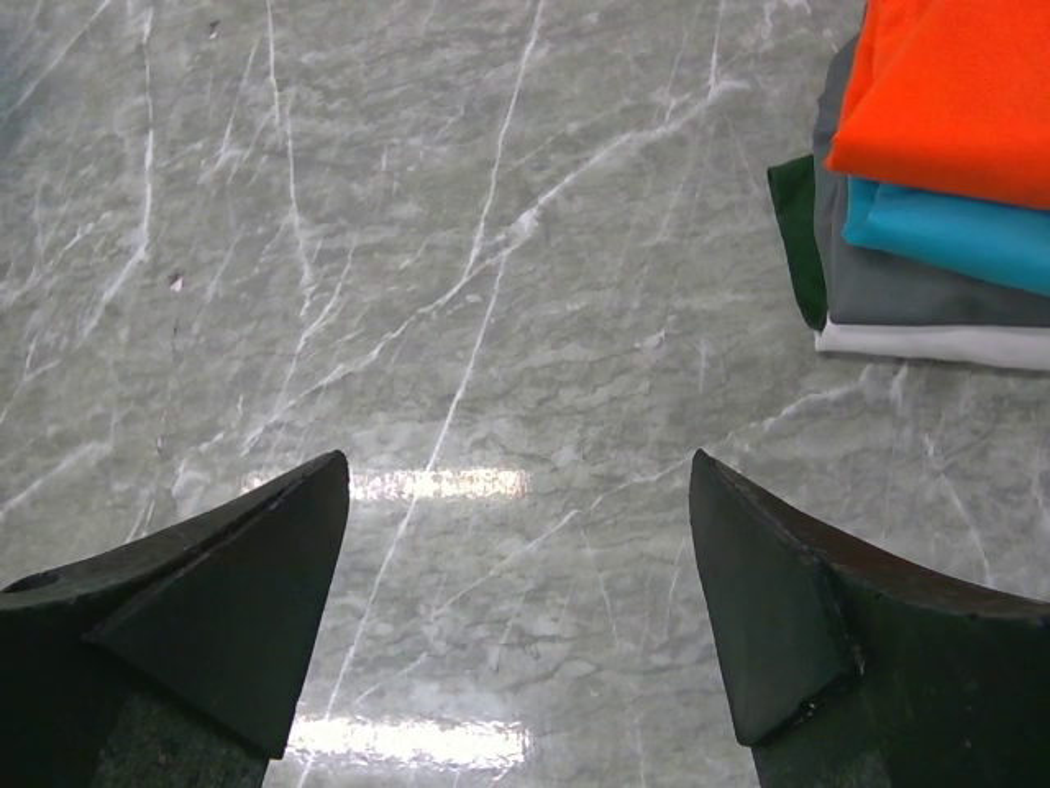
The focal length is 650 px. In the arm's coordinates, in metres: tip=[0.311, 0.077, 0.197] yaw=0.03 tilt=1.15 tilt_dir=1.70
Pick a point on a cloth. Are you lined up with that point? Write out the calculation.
Cloth: pixel (793, 176)
Spot straight below the gripper: (608, 521)
Error right in the image ~ 0.104 m
Error up in the image ~ 0.178 m
Image right, in the arm's axes = (cos(yaw), sin(yaw)) = (cos(0.03), sin(0.03)) = (1.000, 0.030)
Image up, in the arm's axes = (-sin(yaw), cos(yaw)) = (-0.030, 1.000)
Move = error right * image right + error up * image up = 0.104 * (1.000, 0.030) + 0.178 * (-0.030, 1.000) = (0.099, 0.181) m
Goal = tip + move = (0.311, 0.077) + (0.099, 0.181) = (0.410, 0.258) m
Length of the move = sqrt(0.099**2 + 0.181**2) = 0.206 m
Lined up (within 0.02 m)? 0.206 >= 0.02, so no
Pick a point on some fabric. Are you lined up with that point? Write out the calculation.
Fabric: pixel (945, 110)
Spot straight below the gripper: (608, 521)
Error right in the image ~ 0.138 m
Error up in the image ~ 0.138 m
Image right, in the arm's axes = (cos(yaw), sin(yaw)) = (cos(0.03), sin(0.03)) = (1.000, 0.030)
Image up, in the arm's axes = (-sin(yaw), cos(yaw)) = (-0.030, 1.000)
Move = error right * image right + error up * image up = 0.138 * (1.000, 0.030) + 0.138 * (-0.030, 1.000) = (0.134, 0.142) m
Goal = tip + move = (0.311, 0.077) + (0.134, 0.142) = (0.445, 0.219) m
Length of the move = sqrt(0.134**2 + 0.142**2) = 0.195 m
Lined up (within 0.02 m)? 0.195 >= 0.02, so no
